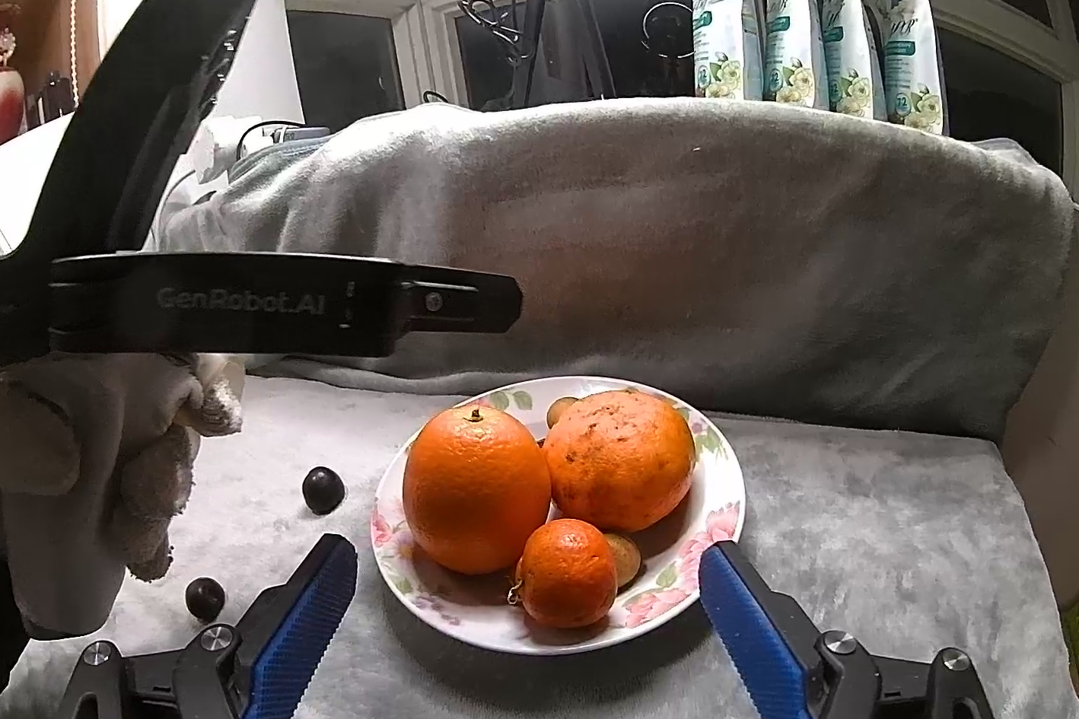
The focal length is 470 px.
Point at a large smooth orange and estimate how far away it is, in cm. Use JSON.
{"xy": [476, 481], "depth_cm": 17.2}
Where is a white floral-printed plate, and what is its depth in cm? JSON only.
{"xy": [468, 609], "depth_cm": 17.8}
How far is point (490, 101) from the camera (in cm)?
93.8
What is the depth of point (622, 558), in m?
0.184
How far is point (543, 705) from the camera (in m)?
0.155
